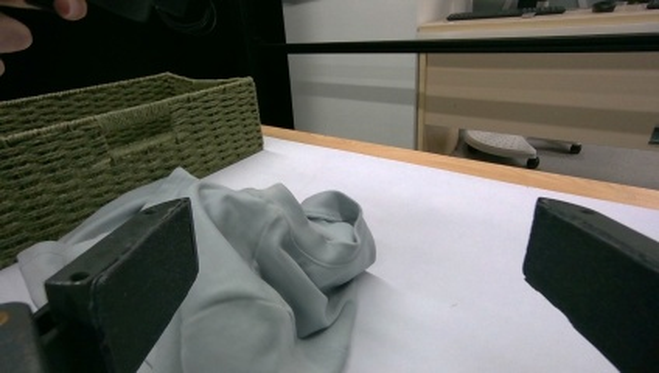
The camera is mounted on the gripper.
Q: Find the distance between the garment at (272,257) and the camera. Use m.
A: 0.202 meters
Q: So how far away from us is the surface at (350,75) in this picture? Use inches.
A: 60.6 inches
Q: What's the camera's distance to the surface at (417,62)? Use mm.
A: 1371 millimeters
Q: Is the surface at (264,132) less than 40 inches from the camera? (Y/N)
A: Y
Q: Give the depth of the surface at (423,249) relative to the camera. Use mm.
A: 305 millimeters
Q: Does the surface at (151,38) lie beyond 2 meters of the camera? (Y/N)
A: N
